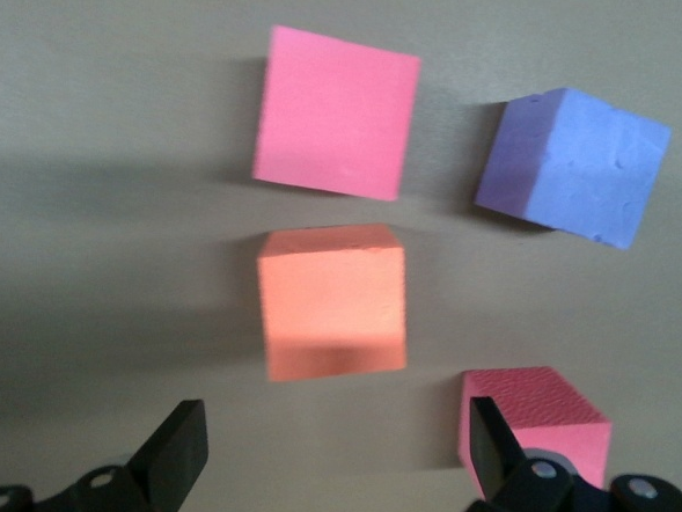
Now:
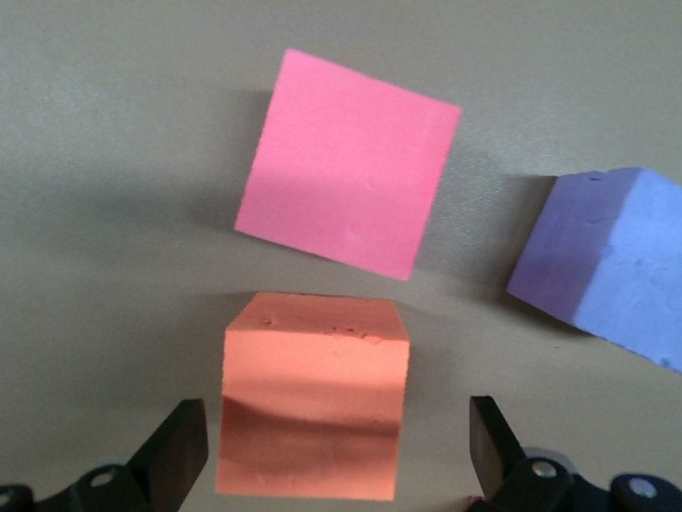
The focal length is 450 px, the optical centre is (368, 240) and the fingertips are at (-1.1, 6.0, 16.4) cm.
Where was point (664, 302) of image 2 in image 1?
[592, 192]
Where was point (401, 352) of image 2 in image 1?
[397, 256]
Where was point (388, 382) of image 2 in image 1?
[390, 281]
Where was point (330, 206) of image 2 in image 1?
[327, 150]
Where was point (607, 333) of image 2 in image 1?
[551, 221]
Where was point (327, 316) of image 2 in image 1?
[334, 240]
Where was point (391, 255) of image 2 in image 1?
[379, 183]
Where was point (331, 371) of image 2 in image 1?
[345, 277]
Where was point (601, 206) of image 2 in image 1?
[540, 123]
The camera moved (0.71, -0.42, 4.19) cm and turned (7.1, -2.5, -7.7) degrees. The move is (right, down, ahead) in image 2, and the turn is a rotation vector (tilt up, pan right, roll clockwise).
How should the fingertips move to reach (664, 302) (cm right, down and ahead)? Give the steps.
Match in image 1: (592, 192)
Lens distortion: small
Corrected for the turn = (592, 192) rotated by (-7.1, 2.5, 7.7) degrees = (617, 280)
Disparity in x = 617 − 664 = -47 px
Pixels from centre = 617 − 368 = 249 px
Depth = (focal length × move right − pixels from centre × move ahead) / disparity = (450 × 0.71 − 249 × 4.19) / (-47) = (319.5 − 1043.31) / (-47) = -723.81 / (-47) = 15.4 cm
Right of the camera ≈ 10.3 cm
Down from the camera ≈ 2.2 cm
Offset = (right, down, depth) − fingertips = (10.3, 2.2, 15.4) − (-1.1, 6.0, 16.4) = (11.4, -3.8, -1.0) cm
Between the fingers? no
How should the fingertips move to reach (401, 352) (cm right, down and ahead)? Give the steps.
Match in image 1: (397, 256)
Lens distortion: small
Corrected for the turn = (397, 256) rotated by (-7.1, 2.5, 7.7) degrees = (411, 318)
Disparity in y = 318 − 352 = -34 px
Pixels from centre = 318 − 240 = 78 px
Depth = (focal length × move down − pixels from centre × move ahead) / disparity = (450 × (-0.42) − 78 × 4.19) / (-34) = (-189 − 326.82) / (-34) = -515.82 / (-34) = 15.2 cm
Right of the camera = (x − centre x) × depth / focal length = (401 − 368) × 15.2 / 450 = 1.1 cm
Down from the camera = (y − centre y) × depth / focal length = (352 − 240) × 15.2 / 450 = 3.8 cm
Offset = (right, down, depth) − fingertips = (1.1, 3.8, 15.2) − (-1.1, 6.0, 16.4) = (2.2, -2.2, -1.2) cm
Between the fingers? no
